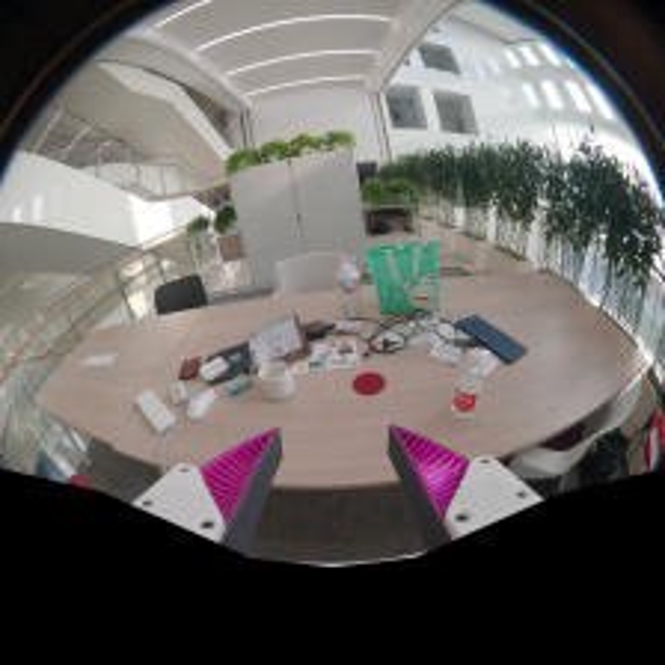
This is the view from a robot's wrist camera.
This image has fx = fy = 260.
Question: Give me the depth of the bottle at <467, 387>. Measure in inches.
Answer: About 19.1 in

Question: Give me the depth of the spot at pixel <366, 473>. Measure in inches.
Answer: About 18.1 in

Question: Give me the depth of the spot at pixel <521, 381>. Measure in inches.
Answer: About 22.8 in

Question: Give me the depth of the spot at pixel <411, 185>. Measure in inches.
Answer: About 109.5 in

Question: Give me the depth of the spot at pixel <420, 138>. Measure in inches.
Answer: About 193.2 in

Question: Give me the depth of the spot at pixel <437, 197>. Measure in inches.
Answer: About 147.6 in

